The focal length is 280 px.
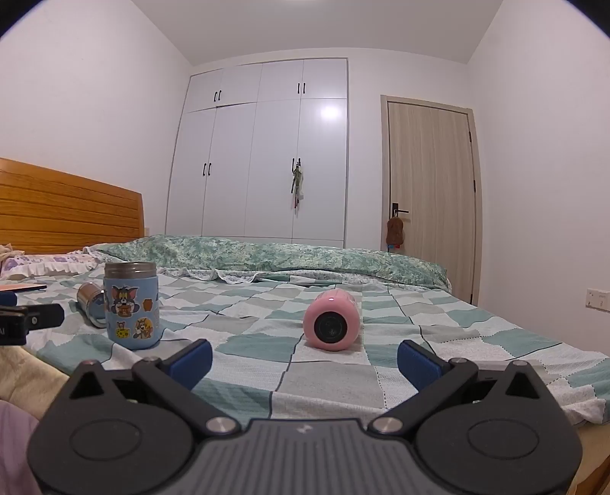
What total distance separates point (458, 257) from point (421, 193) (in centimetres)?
65.8

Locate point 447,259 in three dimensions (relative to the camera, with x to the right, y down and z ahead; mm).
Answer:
(1223, -127, 2259)

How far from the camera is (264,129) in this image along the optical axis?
7.858 feet

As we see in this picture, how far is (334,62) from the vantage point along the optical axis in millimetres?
2252

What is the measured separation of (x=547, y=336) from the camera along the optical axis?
48.51 inches

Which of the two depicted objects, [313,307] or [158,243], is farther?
[158,243]

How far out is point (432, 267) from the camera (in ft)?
4.036

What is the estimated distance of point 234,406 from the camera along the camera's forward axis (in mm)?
215

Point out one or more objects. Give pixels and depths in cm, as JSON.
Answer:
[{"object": "blue cup", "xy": [132, 307], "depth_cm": 31.6}, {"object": "pink cup", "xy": [332, 320], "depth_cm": 39.2}, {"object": "steel cup", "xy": [90, 305], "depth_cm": 37.3}]

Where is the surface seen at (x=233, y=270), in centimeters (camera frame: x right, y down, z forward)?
(-31.3, -1.5, 118.6)

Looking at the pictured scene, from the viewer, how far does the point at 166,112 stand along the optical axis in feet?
7.396

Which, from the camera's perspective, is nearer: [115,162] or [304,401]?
[304,401]

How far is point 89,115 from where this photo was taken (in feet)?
4.347

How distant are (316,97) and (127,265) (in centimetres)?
261.0

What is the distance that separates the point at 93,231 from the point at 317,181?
184.6cm

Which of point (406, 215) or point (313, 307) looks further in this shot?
point (406, 215)

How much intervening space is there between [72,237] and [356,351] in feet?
6.116

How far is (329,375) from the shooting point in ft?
0.979
